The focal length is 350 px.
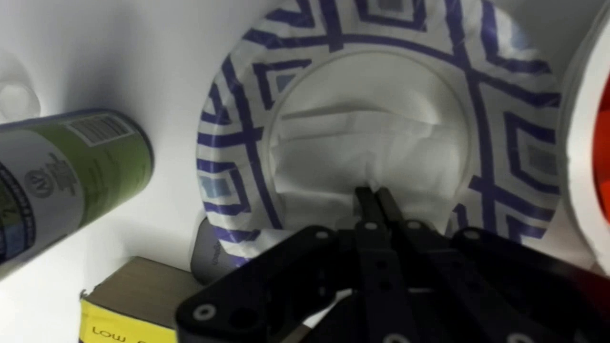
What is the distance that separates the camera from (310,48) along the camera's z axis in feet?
0.496

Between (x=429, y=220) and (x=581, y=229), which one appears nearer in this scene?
(x=581, y=229)

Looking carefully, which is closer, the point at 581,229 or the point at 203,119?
the point at 581,229

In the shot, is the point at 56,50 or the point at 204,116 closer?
the point at 204,116

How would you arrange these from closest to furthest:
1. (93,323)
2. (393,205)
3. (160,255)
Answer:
(393,205)
(93,323)
(160,255)

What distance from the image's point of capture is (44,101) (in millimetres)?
188

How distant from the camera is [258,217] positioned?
0.564ft

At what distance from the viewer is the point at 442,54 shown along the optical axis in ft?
0.495

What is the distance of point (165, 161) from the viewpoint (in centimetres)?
19.3

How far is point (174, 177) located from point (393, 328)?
0.513ft

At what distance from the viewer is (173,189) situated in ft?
0.648

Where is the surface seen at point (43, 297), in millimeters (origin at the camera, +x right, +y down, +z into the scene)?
(-171, 81, 228)

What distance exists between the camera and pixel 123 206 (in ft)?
0.667

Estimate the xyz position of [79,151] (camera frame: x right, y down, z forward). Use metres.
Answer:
(-0.092, -0.009, 0.142)

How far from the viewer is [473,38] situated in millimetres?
141

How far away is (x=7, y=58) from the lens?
0.597 feet

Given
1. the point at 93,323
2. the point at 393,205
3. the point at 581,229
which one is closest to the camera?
the point at 581,229

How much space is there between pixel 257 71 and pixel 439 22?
76mm

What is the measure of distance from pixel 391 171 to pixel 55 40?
18.0cm

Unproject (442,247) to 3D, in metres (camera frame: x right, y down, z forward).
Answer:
(0.043, 0.023, 0.111)

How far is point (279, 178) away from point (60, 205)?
9.0 centimetres

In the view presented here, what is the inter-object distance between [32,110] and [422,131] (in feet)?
0.669

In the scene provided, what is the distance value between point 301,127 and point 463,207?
0.088 m
